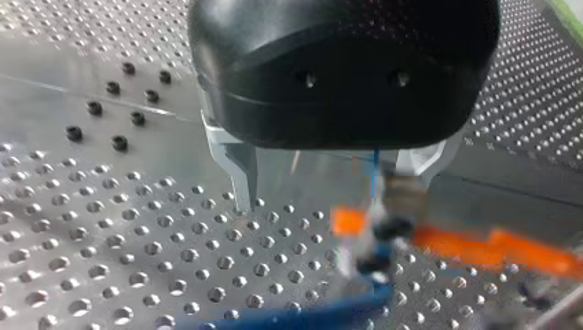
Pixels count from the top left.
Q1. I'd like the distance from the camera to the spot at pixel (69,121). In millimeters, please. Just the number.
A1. 288

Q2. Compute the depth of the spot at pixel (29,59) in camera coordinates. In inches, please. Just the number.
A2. 13.0

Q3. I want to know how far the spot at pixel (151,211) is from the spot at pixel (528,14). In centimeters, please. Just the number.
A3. 69.6

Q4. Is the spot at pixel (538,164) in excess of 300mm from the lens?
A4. Yes.

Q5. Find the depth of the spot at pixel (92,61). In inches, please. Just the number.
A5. 13.6

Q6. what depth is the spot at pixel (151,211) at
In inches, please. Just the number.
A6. 9.7

